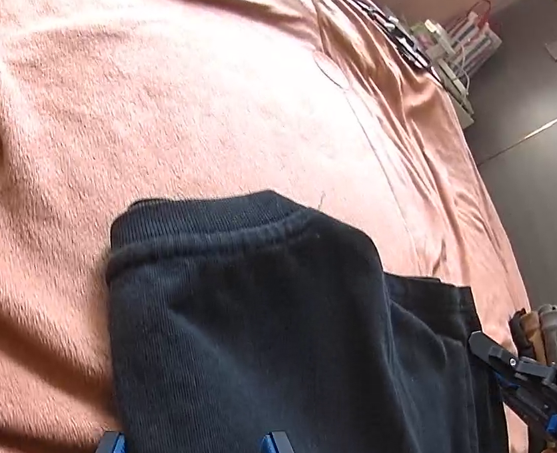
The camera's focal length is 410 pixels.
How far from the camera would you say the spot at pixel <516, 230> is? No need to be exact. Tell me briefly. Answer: That's 1391mm.
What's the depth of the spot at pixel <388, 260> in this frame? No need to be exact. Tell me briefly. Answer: Roughly 280mm.
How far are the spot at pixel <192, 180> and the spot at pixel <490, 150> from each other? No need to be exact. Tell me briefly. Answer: approx 1637mm
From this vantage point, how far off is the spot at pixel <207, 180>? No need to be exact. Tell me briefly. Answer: The spot at pixel <207, 180> sits about 194mm away.
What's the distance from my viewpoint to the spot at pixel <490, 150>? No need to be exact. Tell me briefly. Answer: Its depth is about 1511mm.
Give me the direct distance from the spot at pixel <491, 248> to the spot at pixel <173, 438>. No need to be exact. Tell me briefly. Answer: My estimate is 561mm.
